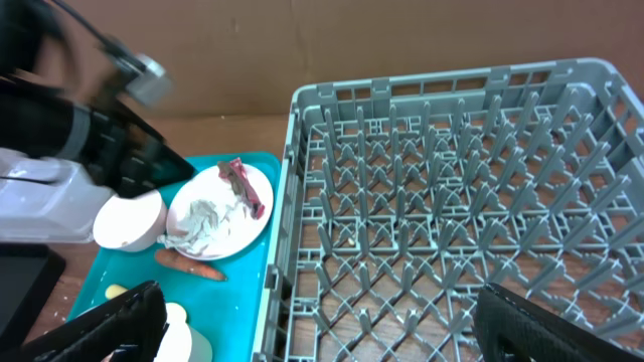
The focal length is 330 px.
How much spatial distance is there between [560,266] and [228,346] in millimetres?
408

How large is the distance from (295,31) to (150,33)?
262 millimetres

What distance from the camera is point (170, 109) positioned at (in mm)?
729

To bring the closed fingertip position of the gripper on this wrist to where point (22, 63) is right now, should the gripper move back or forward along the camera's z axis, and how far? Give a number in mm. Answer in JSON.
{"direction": "forward", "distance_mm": 162}

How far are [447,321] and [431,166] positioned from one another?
0.671 feet

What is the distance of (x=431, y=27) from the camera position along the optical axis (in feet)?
1.621

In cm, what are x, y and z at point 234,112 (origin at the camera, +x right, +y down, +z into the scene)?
(-18.2, -14.5, 70.6)

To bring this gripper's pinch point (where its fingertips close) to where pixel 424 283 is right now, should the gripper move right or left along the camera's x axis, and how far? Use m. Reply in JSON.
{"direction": "right", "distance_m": 0.141}

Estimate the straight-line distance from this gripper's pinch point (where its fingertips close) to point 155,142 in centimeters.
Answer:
28.8

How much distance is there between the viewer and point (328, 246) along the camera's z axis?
0.457 metres

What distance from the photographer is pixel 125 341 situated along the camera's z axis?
77 mm

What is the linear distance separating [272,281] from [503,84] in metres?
0.469

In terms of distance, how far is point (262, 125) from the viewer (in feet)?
2.240

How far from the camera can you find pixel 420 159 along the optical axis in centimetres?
54.6

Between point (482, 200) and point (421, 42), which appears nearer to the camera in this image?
point (482, 200)

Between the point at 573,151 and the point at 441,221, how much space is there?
230mm

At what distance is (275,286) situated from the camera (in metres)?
0.395

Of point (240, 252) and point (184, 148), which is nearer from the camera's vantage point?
point (240, 252)

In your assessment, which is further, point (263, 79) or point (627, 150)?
point (263, 79)

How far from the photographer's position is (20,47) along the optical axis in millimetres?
251

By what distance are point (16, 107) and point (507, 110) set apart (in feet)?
2.120

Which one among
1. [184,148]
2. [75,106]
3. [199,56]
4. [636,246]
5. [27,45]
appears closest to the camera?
[27,45]

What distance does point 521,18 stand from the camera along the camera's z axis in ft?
1.523

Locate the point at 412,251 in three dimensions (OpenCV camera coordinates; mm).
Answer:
(131, 102, 458)

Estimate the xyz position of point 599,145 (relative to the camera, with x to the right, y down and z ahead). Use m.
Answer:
(0.364, -0.044, 0.420)

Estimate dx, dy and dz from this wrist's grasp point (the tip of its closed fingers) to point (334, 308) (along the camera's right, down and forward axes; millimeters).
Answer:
(21, 138, 343)

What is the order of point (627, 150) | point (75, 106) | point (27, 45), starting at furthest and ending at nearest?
point (627, 150)
point (75, 106)
point (27, 45)
